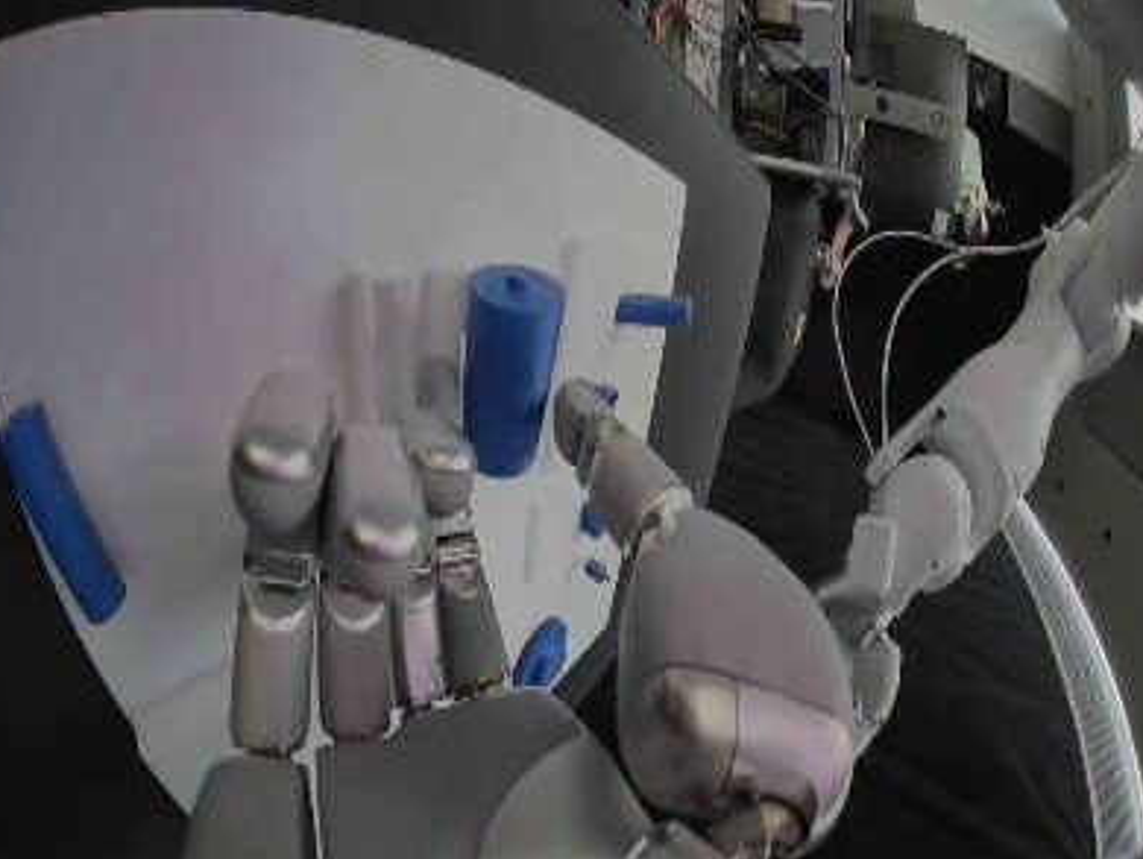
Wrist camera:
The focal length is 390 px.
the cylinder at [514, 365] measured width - 0.033 m
